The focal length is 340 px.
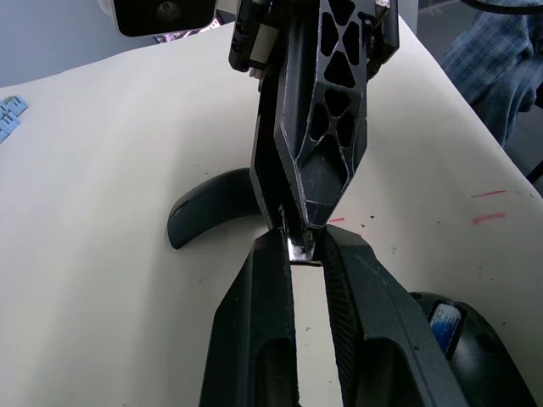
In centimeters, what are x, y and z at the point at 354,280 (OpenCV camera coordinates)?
(1.7, 1.6, 7.0)

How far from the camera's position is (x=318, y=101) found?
0.322ft

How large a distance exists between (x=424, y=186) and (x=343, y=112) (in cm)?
18.1

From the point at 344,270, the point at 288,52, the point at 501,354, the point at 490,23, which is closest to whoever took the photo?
the point at 344,270

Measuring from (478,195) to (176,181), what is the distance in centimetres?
26.1

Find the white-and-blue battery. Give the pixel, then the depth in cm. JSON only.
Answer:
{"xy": [442, 320], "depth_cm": 16.2}

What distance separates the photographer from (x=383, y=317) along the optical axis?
0.206 ft

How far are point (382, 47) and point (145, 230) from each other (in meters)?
0.249

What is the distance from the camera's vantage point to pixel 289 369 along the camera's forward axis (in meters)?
0.061

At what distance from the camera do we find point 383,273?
73 mm

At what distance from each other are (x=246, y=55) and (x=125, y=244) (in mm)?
221

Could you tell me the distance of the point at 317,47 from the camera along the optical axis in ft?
0.327

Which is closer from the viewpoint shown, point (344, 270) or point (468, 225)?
point (344, 270)

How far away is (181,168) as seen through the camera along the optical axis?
0.343 m

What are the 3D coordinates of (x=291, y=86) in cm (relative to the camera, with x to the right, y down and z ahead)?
(0.6, -3.6, 10.3)

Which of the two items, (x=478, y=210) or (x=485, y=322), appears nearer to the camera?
(x=485, y=322)

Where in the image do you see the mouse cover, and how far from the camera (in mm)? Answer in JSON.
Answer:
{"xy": [210, 209], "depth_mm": 251}

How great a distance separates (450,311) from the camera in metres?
0.164

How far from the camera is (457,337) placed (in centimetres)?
15.7
